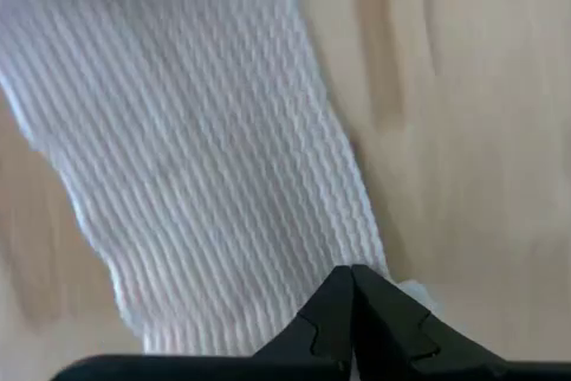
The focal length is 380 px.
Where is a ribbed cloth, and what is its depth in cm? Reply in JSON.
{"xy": [166, 89], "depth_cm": 10.0}
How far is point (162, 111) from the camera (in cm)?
10.0
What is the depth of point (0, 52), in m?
0.094
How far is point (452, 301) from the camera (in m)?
0.121
